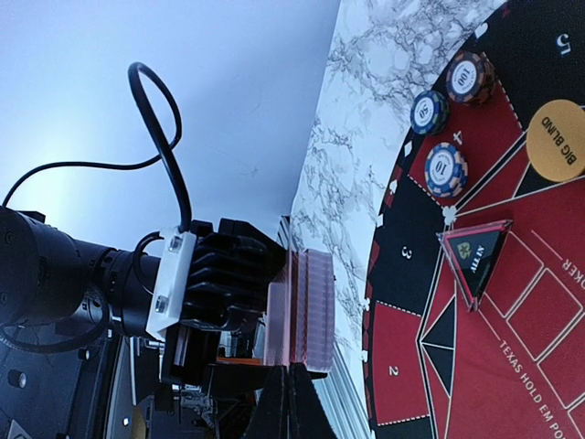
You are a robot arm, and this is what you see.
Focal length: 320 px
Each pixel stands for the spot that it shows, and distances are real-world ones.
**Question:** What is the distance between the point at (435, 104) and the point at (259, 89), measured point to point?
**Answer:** 16.1 inches

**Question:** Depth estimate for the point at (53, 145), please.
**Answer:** 21.1 inches

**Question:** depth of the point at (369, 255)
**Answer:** 13.6 inches

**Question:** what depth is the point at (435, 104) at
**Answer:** 9.0 inches

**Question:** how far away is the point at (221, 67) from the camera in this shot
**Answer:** 20.9 inches

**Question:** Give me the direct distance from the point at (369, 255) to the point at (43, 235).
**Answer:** 12.2 inches

